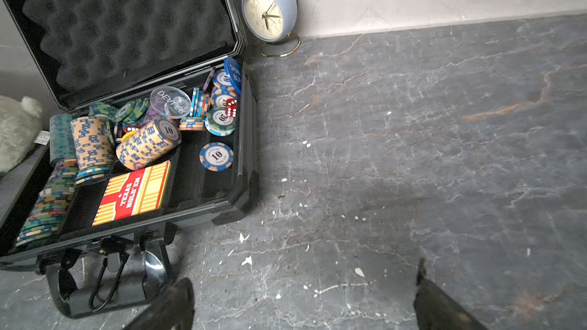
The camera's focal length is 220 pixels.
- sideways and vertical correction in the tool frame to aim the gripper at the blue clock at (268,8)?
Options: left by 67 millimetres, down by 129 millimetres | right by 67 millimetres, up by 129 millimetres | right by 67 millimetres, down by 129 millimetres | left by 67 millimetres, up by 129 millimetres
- left by 67 millimetres, up by 129 millimetres
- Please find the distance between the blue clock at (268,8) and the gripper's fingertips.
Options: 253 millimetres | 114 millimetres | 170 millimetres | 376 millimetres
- 376 millimetres
